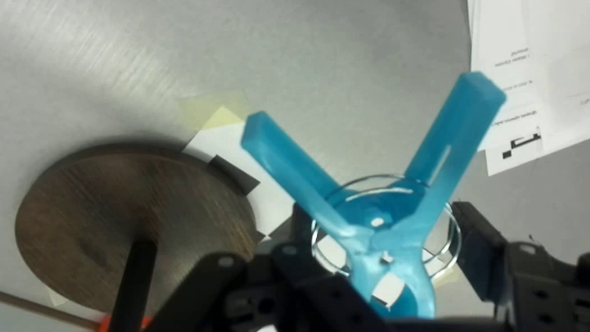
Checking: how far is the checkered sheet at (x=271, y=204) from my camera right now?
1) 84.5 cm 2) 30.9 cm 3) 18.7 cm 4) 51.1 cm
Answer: 2
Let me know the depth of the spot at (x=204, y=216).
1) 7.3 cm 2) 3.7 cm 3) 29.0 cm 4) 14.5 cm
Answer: 3
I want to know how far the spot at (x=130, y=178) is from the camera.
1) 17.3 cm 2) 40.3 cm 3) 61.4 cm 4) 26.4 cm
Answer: 4
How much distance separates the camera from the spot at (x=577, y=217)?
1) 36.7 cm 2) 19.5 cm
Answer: 1
